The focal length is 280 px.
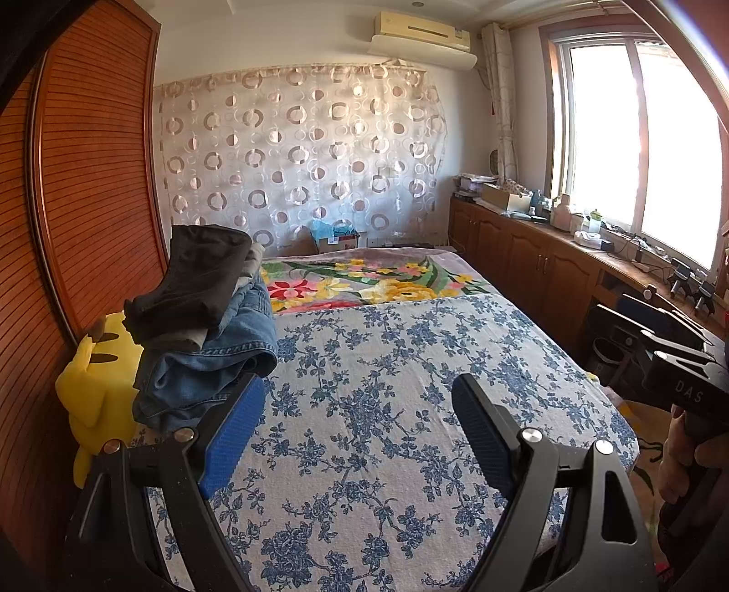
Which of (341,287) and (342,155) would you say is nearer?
(341,287)

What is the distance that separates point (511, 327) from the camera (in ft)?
1.517

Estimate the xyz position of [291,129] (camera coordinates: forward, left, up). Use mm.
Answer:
(1681, 474, 1259)

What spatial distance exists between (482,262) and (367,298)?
1.198 meters

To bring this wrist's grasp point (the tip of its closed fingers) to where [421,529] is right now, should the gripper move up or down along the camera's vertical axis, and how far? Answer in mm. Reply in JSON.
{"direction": "down", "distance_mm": 166}

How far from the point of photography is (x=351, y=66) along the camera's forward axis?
150.4 cm

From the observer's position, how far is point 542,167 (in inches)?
59.73

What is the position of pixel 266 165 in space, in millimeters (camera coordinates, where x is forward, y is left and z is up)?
(1771, 659, 1013)

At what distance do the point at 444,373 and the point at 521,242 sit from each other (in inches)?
59.01

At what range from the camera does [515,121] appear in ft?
5.169

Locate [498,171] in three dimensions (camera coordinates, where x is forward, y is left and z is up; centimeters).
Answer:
(182.7, -110.0, 105.7)

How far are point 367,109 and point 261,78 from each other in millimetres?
830

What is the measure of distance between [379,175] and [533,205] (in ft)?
3.792

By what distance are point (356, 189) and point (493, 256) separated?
111.3cm

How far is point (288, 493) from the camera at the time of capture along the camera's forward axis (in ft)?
0.729

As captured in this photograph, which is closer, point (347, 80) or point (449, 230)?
point (347, 80)

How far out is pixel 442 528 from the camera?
0.187 m

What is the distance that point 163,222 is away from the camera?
5.831 ft

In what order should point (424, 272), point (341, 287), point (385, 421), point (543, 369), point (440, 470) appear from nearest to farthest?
point (440, 470)
point (385, 421)
point (543, 369)
point (341, 287)
point (424, 272)

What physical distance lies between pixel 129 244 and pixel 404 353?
102.7 cm

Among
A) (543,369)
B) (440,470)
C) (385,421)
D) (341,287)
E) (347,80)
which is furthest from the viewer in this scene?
(347,80)

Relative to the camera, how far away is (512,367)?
373 millimetres

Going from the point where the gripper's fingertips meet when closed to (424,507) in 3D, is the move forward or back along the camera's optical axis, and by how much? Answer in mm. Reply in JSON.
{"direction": "forward", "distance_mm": 79}

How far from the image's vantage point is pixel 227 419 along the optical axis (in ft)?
0.255

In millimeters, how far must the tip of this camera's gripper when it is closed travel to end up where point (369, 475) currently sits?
176

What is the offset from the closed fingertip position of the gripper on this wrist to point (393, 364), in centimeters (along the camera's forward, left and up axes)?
(25.9, -5.0, -4.8)
